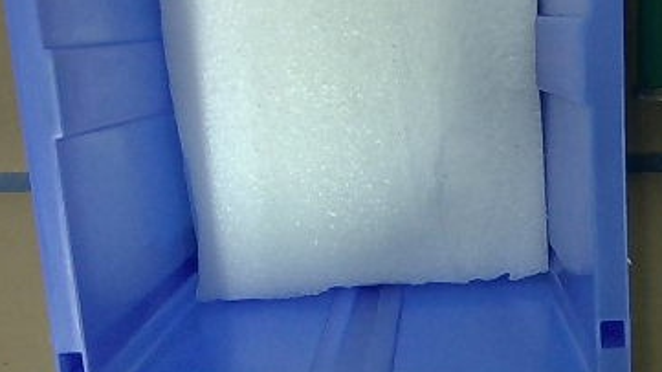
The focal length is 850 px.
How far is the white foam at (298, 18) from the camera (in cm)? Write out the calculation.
True span ~ 16.7 cm
Endpoints: (164, 23), (534, 10)
Span in pixels = sqrt((534 - 164)**2 + (23 - 10)**2) = 370 px
Distance from the camera = focal length * true span / span in pixels = 850 * 16.7 / 370 = 38.4 cm
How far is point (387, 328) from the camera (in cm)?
37.1
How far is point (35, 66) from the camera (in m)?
0.299
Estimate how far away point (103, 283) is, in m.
0.328
